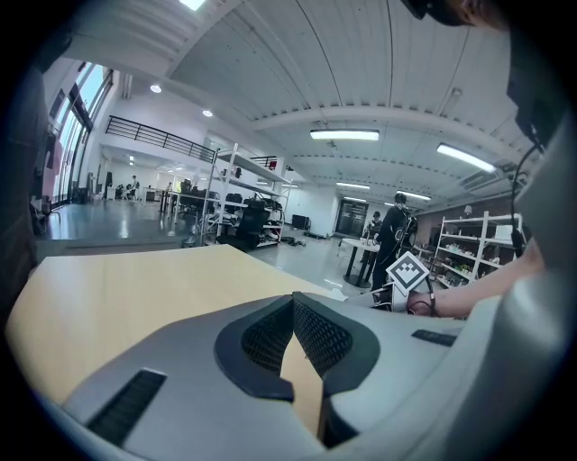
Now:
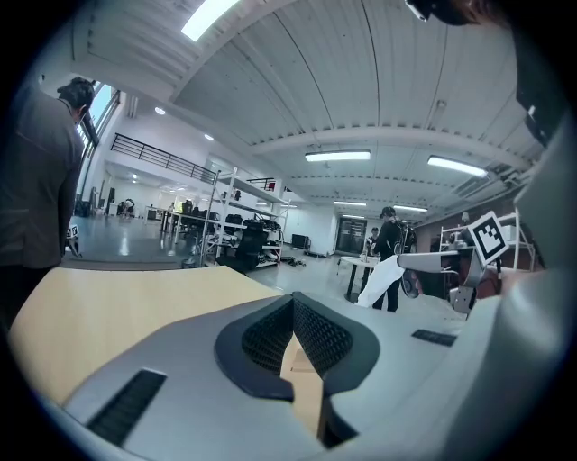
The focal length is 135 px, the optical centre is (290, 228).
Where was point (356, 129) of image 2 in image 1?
[366, 107]
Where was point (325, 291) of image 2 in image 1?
[323, 271]
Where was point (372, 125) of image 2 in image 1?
[383, 105]
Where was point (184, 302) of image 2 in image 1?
[184, 283]
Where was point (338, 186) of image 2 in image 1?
[342, 167]
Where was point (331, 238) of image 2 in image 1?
[331, 219]
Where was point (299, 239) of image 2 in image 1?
[300, 220]
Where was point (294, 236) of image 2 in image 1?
[294, 216]
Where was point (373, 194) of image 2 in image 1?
[377, 177]
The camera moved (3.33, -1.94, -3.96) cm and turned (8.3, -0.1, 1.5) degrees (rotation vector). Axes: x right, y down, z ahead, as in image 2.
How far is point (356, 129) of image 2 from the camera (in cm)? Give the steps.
Same point in image 1: (366, 107)
Lens distortion: too large to triangulate
Estimated depth ≈ 169.2 cm
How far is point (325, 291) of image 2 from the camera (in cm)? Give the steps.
Same point in image 1: (323, 271)
Lens distortion: small
Corrected for the turn = (323, 271) rotated by (-8.3, 0.1, -1.5) degrees = (327, 293)
Disparity in x = 327 - 325 = 2 px, too small to triangulate
Estimated depth ≈ 248.2 cm
